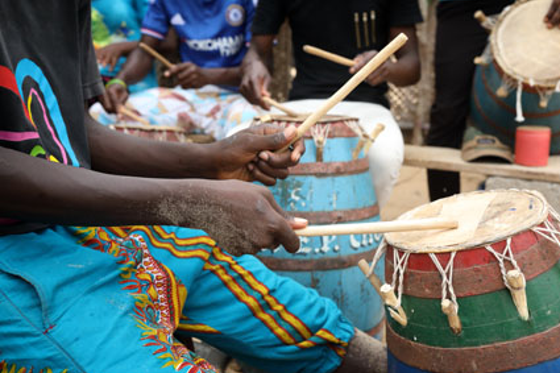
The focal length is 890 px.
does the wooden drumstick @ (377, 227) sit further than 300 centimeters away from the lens no
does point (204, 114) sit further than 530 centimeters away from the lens no
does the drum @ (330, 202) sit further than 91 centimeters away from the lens yes
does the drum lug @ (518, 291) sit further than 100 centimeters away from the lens yes
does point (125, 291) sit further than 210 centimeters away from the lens no
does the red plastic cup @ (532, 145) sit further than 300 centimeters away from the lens no
